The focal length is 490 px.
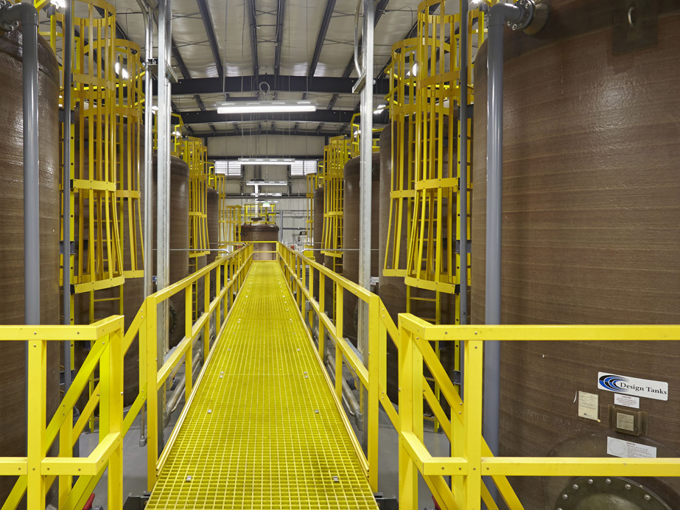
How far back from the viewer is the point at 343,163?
54.3 ft

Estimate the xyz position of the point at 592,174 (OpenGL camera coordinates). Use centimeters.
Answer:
(189, 62, -412)

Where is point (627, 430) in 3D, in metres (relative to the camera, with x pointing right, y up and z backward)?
(2.08, -1.30, -4.02)

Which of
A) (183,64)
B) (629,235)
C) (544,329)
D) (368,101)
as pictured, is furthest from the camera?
(183,64)

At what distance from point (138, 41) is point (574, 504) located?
1753 centimetres

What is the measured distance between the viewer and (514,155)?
4693mm

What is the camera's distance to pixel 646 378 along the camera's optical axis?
13.0 feet

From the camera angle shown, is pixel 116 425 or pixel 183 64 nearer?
pixel 116 425

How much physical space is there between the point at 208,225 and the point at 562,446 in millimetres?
19095

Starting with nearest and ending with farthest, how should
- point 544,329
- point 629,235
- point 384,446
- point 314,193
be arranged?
point 544,329, point 629,235, point 384,446, point 314,193

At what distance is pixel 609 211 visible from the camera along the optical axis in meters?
4.03

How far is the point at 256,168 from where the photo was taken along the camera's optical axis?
120 ft

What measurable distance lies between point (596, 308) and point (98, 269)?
6680 mm

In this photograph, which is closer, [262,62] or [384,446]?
[384,446]

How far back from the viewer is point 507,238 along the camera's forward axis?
4819 mm

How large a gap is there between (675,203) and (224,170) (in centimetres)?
2891

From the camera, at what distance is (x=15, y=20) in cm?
364

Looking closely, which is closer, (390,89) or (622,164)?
(622,164)

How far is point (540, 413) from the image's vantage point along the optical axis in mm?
4508

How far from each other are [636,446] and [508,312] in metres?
1.35

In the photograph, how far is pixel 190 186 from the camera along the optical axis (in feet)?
56.9

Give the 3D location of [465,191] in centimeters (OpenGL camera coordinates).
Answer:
(160, 83, -683)

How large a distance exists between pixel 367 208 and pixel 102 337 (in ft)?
10.9
